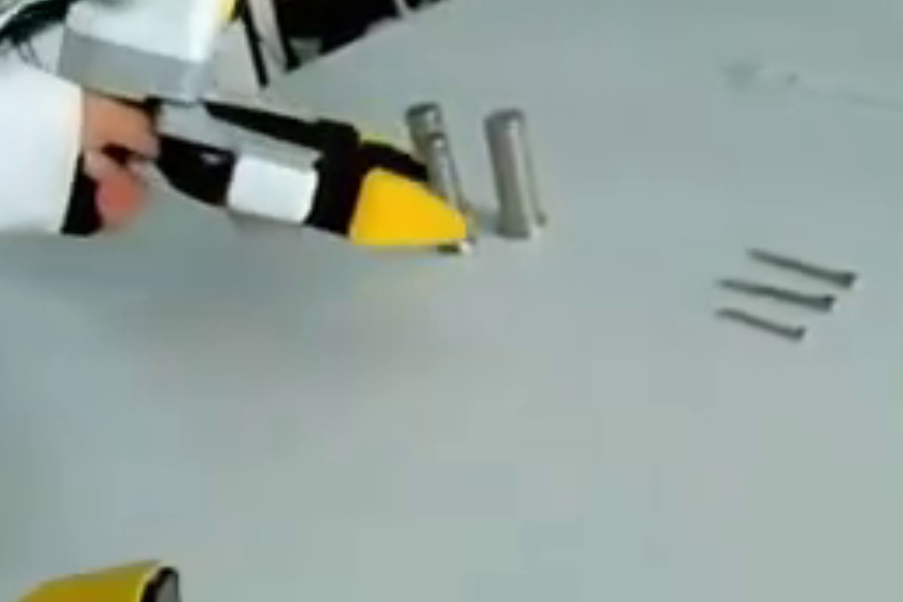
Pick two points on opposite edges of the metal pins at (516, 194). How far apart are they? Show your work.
Physical size ≈ 6.9 cm
Endpoints: (507, 109), (521, 241)
Size in the image = √((521 - 507)² + (241 - 109)²) = 133 px
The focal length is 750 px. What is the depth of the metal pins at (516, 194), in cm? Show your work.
Depth = focal length × physical size / size in the image = 750 × 6.9 / 133 = 38.9 cm
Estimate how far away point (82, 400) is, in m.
0.308
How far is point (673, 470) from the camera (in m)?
0.247
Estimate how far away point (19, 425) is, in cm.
29.5
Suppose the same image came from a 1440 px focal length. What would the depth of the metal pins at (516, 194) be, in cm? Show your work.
Depth = focal length × physical size / size in the image = 1440 × 6.9 / 133 = 74.7 cm
